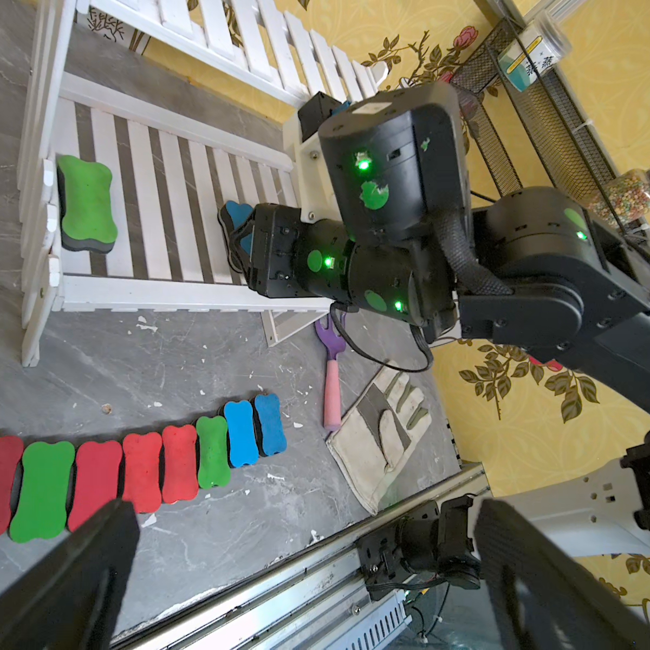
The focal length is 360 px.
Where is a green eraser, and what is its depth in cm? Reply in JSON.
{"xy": [87, 226], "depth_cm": 27.2}
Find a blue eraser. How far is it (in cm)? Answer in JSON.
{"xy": [239, 414], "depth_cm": 44.7}
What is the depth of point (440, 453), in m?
0.70
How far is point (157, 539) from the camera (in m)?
0.36
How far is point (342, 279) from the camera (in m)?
0.25
